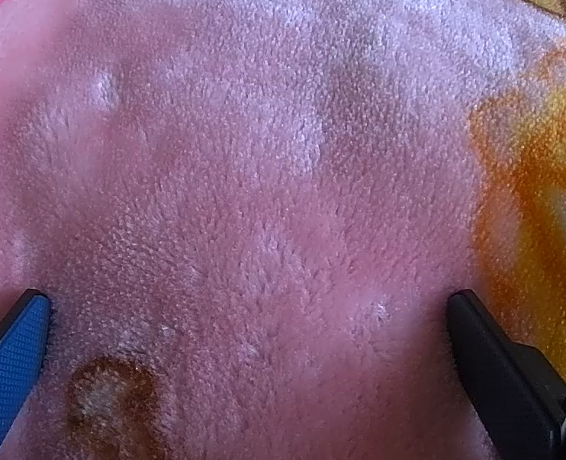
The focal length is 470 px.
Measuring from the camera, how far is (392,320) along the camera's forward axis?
0.096 metres

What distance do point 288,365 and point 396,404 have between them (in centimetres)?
2.3

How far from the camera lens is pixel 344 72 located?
134 millimetres

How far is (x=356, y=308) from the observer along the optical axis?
0.317 ft

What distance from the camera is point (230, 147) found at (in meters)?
0.115

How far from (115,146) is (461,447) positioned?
10.6 cm

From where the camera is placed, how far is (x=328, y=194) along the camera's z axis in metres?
0.110

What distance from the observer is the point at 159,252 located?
0.099 m

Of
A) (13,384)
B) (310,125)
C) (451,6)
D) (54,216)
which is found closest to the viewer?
(13,384)

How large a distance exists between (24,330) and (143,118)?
0.063m

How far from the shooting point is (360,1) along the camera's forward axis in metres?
0.159

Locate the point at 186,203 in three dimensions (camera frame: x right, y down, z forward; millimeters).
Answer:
(-22, -6, 106)

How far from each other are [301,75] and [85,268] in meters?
0.081

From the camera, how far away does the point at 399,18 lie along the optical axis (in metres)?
0.153

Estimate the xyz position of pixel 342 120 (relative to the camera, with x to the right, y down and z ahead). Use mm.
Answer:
(16, -29, 123)

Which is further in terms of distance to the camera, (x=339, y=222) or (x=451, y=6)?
(x=451, y=6)

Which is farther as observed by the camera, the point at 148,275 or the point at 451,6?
the point at 451,6

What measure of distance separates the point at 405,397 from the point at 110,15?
5.72 inches

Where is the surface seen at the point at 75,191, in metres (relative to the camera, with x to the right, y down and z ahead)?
(-0.049, -0.008, 0.104)

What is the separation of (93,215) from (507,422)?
9.8 centimetres

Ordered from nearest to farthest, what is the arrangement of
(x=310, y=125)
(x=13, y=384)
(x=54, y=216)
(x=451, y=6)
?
(x=13, y=384) → (x=54, y=216) → (x=310, y=125) → (x=451, y=6)

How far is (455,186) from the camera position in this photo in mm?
113
